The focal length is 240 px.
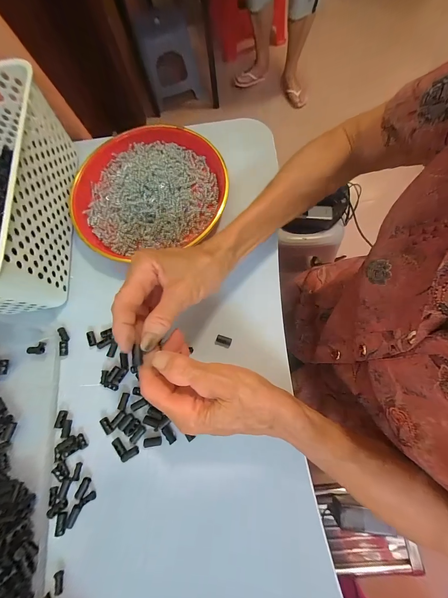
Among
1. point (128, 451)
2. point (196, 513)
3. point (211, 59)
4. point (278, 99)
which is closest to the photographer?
point (128, 451)

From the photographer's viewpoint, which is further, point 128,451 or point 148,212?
point 148,212

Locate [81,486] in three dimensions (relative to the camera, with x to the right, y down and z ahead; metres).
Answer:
(-0.151, 0.198, 0.255)

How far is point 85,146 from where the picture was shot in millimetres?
406

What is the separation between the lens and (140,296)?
208 mm

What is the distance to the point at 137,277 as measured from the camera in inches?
8.21

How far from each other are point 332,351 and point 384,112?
0.270m

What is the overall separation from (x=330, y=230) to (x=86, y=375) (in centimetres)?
76.2

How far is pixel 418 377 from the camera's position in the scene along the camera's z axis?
0.190m

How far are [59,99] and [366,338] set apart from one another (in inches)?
25.30

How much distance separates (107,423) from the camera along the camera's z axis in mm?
274

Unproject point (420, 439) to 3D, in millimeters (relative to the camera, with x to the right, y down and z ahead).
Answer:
(162, 116, 198)

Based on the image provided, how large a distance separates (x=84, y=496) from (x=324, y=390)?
1.114 feet

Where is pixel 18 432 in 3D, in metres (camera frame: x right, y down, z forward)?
(-0.237, 0.154, 0.277)

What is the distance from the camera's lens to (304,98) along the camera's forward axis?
1.428m

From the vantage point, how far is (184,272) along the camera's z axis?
21.0 centimetres

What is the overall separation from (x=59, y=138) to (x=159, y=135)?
14.0cm

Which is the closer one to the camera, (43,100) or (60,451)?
(60,451)

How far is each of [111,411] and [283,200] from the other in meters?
0.308

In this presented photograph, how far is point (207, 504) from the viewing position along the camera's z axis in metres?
0.396

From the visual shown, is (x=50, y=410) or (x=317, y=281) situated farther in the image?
(x=317, y=281)

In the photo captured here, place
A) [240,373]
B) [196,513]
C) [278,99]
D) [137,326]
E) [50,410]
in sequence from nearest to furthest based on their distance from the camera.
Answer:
[240,373], [137,326], [50,410], [196,513], [278,99]

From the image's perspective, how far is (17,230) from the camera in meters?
0.251
